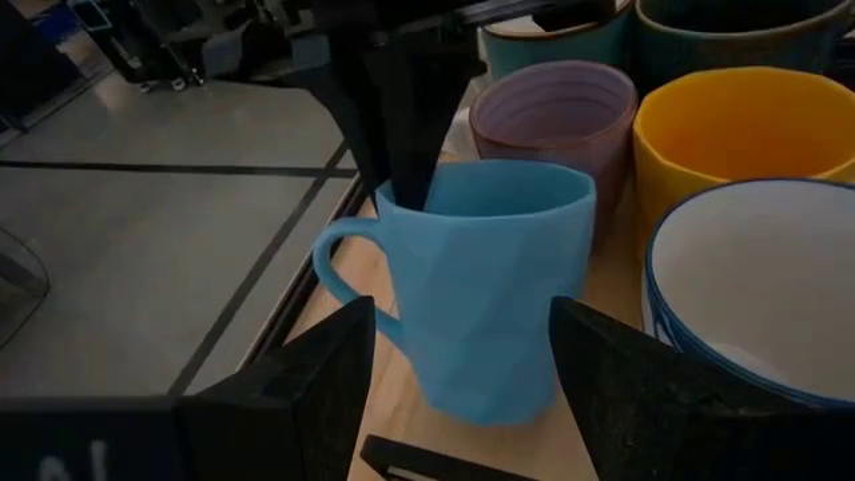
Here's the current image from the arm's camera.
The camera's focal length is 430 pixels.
Is the gripper going to be short of the dark mug at (699, 34) even after moving 29 cm in the direction it points?
Answer:
no
From the tips of the fingers, how far forward along the approach axis is the blue mug at (485, 253)? Round it.
Answer:
approx. 4 cm
Along the direction of approach, how far does the yellow mug at (750, 122) lie ahead of the tips? Round it.
Answer:
approx. 13 cm
does the gripper need to shift right to line up with the dark mug at (699, 34)
Answer:
yes
